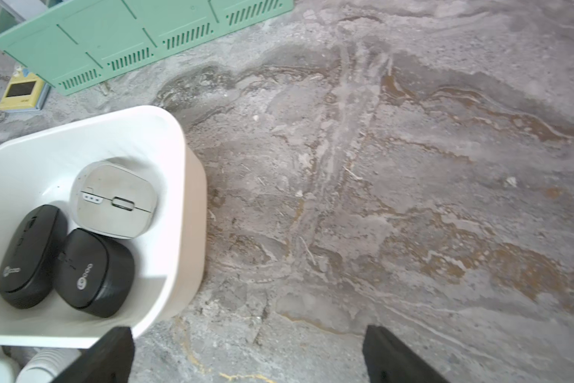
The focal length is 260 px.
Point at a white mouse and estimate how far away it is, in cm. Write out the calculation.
Pixel: (111, 198)
Edges: (72, 187), (152, 213)
Apparent span = √((152 - 72)² + (213 - 187)²) = 84 px
Real span ≈ 8.3 cm
Distance = focal length · real span / apparent span = 260 · 8.3 / 84 = 25.7 cm
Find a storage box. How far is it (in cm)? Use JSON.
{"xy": [149, 13], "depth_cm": 26.9}
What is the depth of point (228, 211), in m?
0.234
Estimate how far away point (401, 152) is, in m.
0.203
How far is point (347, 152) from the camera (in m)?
0.216
